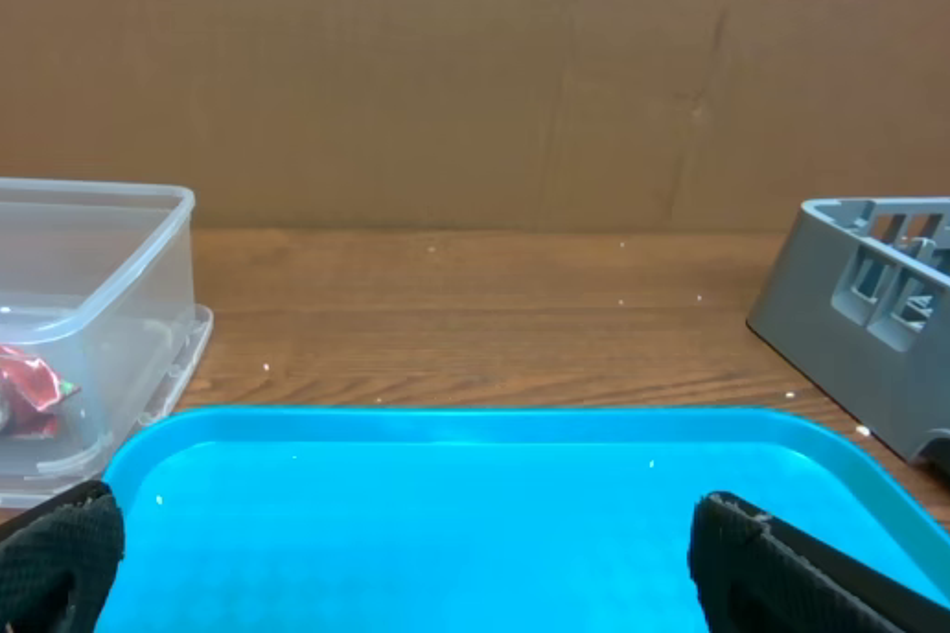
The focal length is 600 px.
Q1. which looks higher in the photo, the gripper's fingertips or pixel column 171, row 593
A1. the gripper's fingertips

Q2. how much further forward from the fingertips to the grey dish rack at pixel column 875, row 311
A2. 26.4 cm

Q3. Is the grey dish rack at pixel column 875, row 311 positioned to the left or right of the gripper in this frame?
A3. right

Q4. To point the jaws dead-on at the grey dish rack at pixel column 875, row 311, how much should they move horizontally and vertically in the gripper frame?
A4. right by 29.6 cm, down by 9.8 cm

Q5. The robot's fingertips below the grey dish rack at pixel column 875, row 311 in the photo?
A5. yes

